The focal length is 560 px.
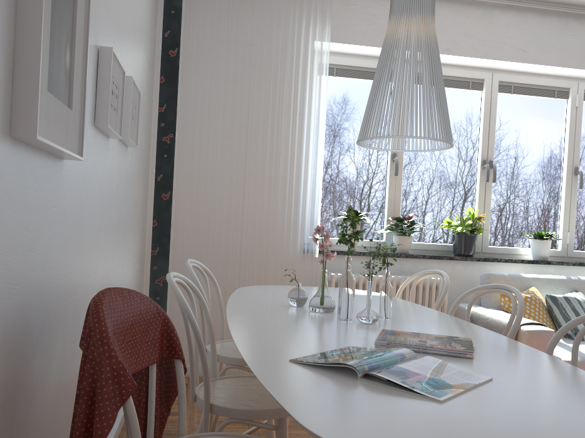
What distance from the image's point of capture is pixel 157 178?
388 centimetres

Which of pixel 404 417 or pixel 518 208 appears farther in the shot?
pixel 518 208

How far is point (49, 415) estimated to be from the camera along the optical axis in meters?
1.50

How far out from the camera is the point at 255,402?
1.83 metres

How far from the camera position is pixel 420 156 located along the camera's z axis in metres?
4.45

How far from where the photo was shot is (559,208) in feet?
15.2

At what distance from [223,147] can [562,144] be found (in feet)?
9.28

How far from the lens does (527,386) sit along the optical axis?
125cm

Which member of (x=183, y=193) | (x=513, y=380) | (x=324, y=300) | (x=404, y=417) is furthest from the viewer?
(x=183, y=193)

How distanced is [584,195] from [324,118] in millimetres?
2388

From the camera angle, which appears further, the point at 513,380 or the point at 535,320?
the point at 535,320

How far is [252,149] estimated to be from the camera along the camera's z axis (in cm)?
392

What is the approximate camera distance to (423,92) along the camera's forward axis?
1.60 m

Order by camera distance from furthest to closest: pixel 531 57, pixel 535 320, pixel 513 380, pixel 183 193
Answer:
pixel 531 57, pixel 183 193, pixel 535 320, pixel 513 380

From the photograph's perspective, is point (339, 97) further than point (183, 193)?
Yes

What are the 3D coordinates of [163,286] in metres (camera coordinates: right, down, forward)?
(-0.91, 0.48, 3.89)

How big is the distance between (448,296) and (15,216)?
3.34m

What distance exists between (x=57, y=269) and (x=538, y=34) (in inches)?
162

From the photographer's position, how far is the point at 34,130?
112 centimetres

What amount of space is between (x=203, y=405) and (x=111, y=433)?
1.08 m

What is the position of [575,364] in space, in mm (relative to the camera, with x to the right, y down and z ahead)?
(828, 426, 1615)

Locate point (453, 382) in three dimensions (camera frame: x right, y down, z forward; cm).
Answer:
(36, 36, 122)

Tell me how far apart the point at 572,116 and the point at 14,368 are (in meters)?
4.64
